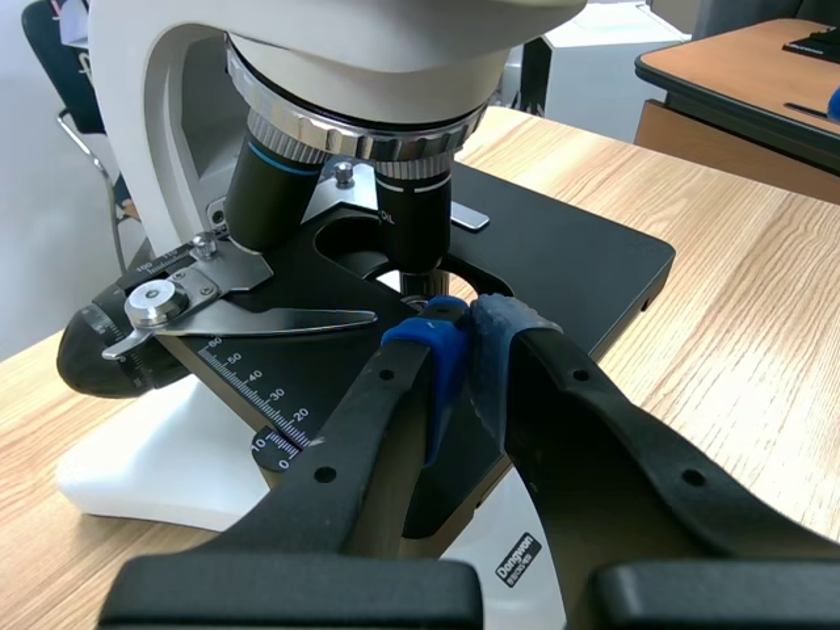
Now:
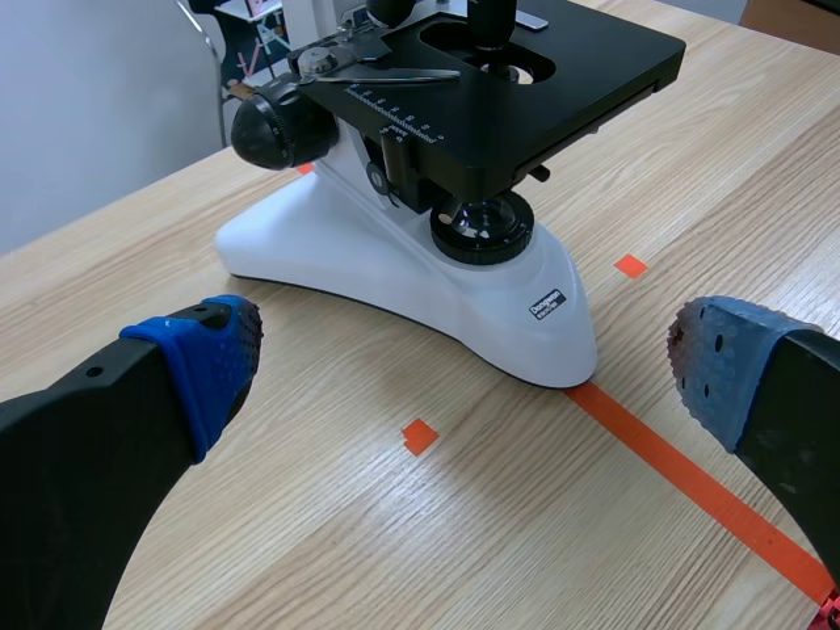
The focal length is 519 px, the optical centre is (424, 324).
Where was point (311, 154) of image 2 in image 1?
[182, 374]
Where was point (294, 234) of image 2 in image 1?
[167, 465]
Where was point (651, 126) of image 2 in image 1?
hidden
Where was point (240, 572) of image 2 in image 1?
out of view
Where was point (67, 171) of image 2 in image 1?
out of view
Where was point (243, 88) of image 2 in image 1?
[139, 209]
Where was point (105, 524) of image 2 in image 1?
on the gripper
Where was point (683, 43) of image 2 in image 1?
[670, 248]
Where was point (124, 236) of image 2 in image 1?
out of view
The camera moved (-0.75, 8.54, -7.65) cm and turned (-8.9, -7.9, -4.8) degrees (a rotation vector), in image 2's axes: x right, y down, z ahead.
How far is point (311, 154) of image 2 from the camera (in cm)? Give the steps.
In image 1: (182, 374)
Lens distortion: small
Corrected for the turn = (182, 374) rotated by (8.9, 7.9, 4.8) degrees = (265, 276)
Parallax in y = 276 - 154 = 122 px
Pixels from centre = 276 - 324 = -48 px
Depth = (focal length * move down - pixels from centre * move ahead) / parallax = (519 * 8.54 - (-48) * (-7.65)) / 122 = (4432.26 - 367.2) / 122 = 4065.06 / 122 = 33.3 cm
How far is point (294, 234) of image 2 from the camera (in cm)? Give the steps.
In image 1: (167, 465)
Lens distortion: small
Corrected for the turn = (167, 465) rotated by (8.9, 7.9, 4.8) degrees = (250, 359)
Parallax in y = 359 - 234 = 125 px
Pixels from centre = 359 - 324 = 35 px
Depth = (focal length * move down - pixels from centre * move ahead) / parallax = (519 * 8.54 - 35 * (-7.65)) / 125 = (4432.26 - (-267.75)) / 125 = 4700.01 / 125 = 37.6 cm
